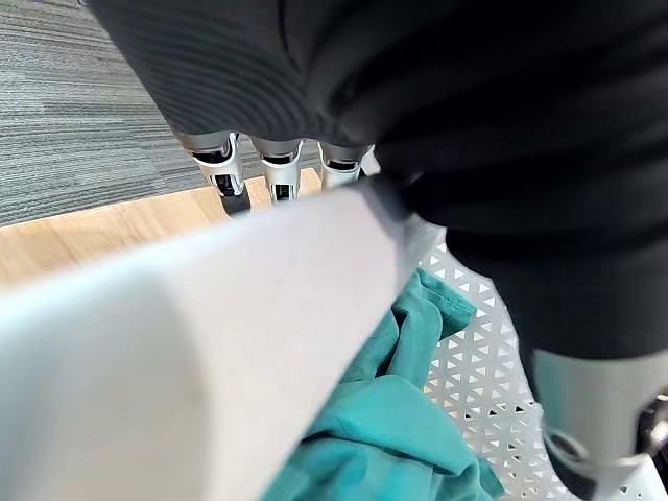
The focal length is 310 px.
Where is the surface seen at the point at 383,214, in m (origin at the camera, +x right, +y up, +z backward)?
(0.010, 0.011, -0.074)

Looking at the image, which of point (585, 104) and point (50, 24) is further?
point (50, 24)

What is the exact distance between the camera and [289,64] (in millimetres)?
62

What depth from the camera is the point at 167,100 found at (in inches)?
3.24

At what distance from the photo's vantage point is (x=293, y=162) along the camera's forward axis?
13.7 cm

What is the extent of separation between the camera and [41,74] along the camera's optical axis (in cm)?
65.5

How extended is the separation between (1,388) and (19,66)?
0.959 meters

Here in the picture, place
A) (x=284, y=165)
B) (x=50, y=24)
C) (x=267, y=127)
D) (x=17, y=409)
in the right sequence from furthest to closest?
(x=50, y=24)
(x=284, y=165)
(x=267, y=127)
(x=17, y=409)

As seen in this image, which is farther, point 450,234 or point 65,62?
point 65,62

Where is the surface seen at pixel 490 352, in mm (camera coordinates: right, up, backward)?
(96, -59, -205)

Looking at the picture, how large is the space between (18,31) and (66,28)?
3.54 inches

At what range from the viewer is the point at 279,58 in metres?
0.062

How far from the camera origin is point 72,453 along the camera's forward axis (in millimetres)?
40

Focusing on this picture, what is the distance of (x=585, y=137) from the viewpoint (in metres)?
0.045

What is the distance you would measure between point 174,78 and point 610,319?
0.334 feet

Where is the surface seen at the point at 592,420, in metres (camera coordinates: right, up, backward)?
(0.053, -0.034, -0.067)

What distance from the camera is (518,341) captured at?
7.6 centimetres

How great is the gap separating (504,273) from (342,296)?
0.034 metres

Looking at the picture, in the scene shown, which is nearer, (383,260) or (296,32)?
(296,32)

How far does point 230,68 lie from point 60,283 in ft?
0.172

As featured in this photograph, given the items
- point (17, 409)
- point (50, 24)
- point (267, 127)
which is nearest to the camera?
point (17, 409)

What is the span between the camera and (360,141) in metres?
0.071
